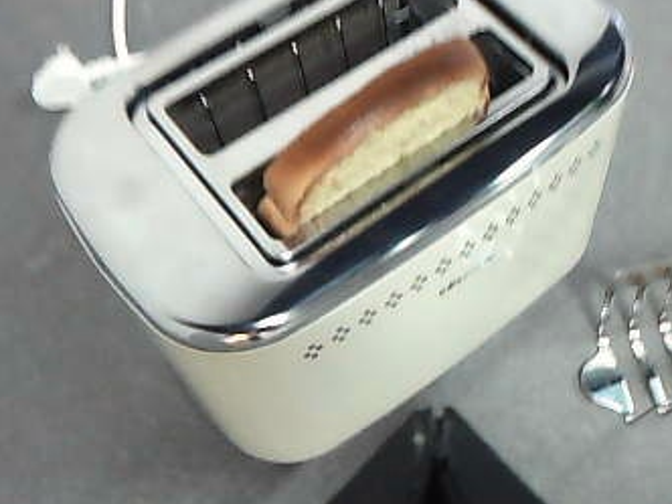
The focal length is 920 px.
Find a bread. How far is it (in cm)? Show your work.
Pixel: (430, 98)
Opposite edges: (264, 217), (483, 57)
Span in the image = sqrt((483 - 264)**2 + (217 - 57)**2) = 271 px
Actual span ~ 11.0 cm
Depth = focal length * actual span / span in the image = 920 * 11.0 / 271 = 37.3 cm
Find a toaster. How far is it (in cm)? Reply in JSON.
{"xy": [300, 341], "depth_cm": 36.1}
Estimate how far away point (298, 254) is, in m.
0.359
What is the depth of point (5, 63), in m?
0.645
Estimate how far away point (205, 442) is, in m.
0.512
